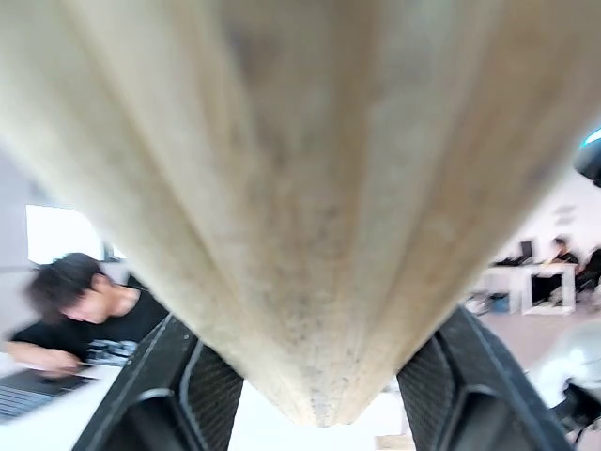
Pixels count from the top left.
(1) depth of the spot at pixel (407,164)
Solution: Somewhere near 4.1 cm.
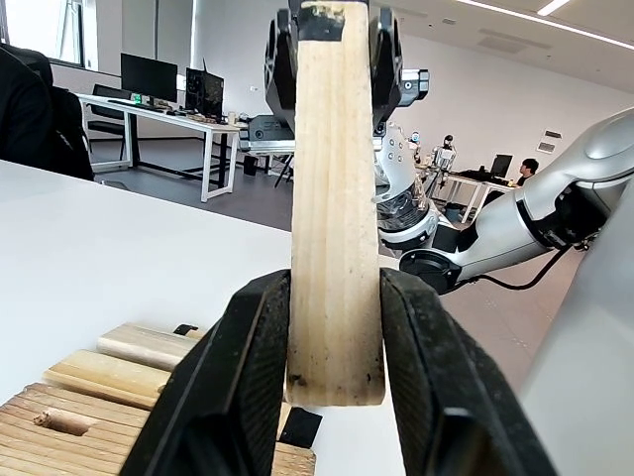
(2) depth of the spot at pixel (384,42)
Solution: Somewhere near 12.3 cm.
